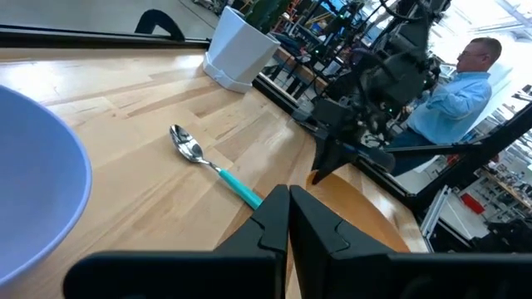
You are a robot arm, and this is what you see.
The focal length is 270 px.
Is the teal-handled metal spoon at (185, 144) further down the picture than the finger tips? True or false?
false
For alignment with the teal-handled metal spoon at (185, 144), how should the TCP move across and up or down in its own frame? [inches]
4.6 in left, then 2.1 in down
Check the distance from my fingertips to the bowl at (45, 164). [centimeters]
approx. 16.3 cm
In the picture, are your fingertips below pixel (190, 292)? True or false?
false
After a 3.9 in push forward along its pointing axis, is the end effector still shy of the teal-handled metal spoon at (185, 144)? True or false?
true
